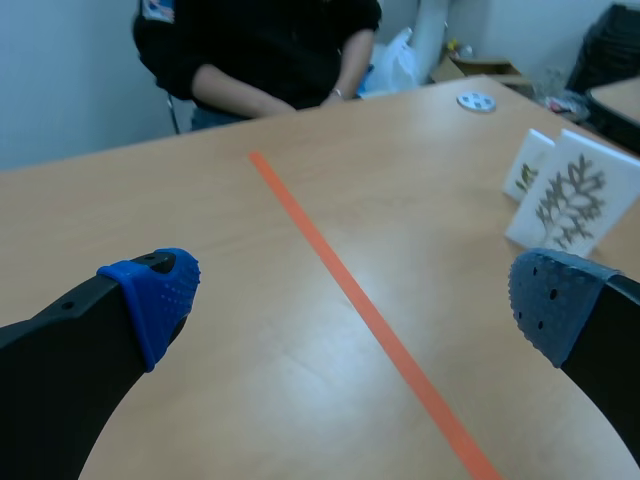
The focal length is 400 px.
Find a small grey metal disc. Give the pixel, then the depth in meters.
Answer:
(477, 101), 0.763 meters

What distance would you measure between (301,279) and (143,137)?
2.957ft

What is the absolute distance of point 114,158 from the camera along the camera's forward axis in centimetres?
57.3

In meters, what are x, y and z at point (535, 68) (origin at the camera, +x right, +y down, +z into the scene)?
(1.193, -1.014, 2.188)

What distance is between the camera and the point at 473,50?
2.139m

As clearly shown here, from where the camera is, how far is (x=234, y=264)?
1.469 ft

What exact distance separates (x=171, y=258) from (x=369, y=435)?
0.286 metres

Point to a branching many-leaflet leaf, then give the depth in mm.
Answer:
(572, 192), 424 mm

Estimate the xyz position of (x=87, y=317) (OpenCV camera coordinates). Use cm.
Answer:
(-4.4, 1.3, 7.3)

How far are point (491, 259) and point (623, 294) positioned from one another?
1.401 feet

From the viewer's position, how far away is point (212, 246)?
0.464 metres

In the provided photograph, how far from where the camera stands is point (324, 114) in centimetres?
69.6

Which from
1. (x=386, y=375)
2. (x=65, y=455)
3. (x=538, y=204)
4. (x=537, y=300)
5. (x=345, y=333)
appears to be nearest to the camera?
(x=65, y=455)

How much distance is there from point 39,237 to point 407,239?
441mm

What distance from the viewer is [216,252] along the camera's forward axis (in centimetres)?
45.8

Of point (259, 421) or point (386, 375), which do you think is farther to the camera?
point (386, 375)

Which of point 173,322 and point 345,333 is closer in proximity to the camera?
point 173,322

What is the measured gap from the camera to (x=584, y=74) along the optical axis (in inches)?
79.78

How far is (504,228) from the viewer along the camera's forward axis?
20.34 inches
